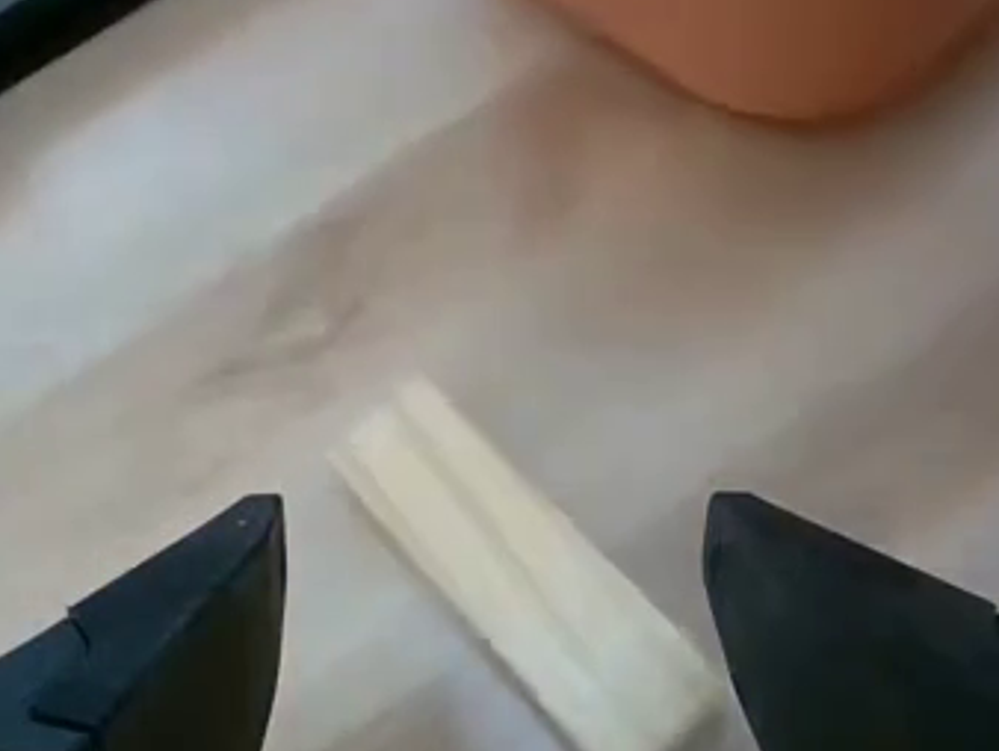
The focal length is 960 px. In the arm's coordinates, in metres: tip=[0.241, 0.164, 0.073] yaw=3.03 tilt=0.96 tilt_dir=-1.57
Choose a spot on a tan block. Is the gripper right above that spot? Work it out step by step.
Tan block: at (530, 586)
Where the gripper would land: (525, 685)
Offset right in the picture ≈ 0.002 m
Offset up in the picture ≈ 0.015 m
Picture right, in the arm's axes = (cos(yaw), sin(yaw)) = (cos(3.03), sin(3.03)) = (-0.994, 0.111)
Picture up, in the arm's axes = (-sin(yaw), cos(yaw)) = (-0.111, -0.994)
Move = offset right * picture right + offset up * picture up = 0.002 * (-0.994, 0.111) + 0.015 * (-0.111, -0.994) = (-0.004, -0.015) m
Target = tip + move = (0.241, 0.164) + (-0.004, -0.015) = (0.237, 0.149) m
Length of the move = sqrt((-0.004)^2 + (-0.015)^2) = 0.016 m
Lined up (within 0.02 m)? 0.016 < 0.02, so yes
